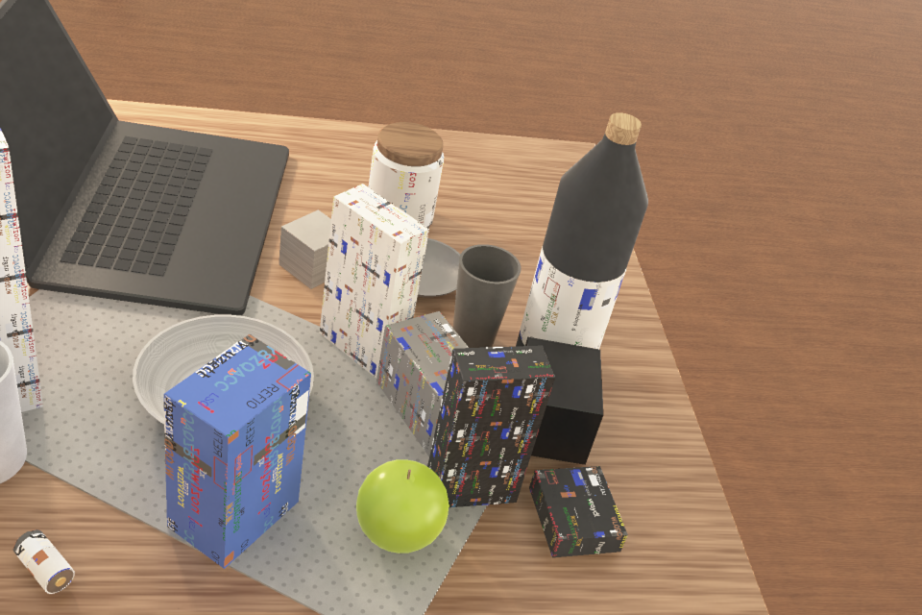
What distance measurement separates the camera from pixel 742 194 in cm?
314.4

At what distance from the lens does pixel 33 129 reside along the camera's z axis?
3.815ft

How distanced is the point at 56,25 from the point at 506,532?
82.0cm

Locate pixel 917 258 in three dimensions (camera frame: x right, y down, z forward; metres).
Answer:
(1.332, -0.141, 3.030)

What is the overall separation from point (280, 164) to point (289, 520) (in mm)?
558

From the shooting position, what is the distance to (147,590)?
86.0cm

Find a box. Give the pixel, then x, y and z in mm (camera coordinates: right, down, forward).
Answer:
(370, 273), at (-89, -34, 1022)

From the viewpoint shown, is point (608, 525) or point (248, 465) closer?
point (248, 465)

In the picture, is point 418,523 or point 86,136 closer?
point 418,523

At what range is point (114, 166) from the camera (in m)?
1.27

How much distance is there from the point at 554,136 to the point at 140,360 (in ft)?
7.77

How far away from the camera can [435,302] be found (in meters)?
1.20

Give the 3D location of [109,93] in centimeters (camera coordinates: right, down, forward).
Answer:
(-101.3, -61.5, 299.0)

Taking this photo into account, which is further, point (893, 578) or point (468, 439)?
point (893, 578)

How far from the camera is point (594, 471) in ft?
3.30

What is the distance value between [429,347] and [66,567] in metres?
0.38

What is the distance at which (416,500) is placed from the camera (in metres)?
0.88

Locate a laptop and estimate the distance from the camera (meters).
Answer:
(124, 184), 1.250 meters

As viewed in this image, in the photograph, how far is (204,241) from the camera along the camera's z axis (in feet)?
3.92
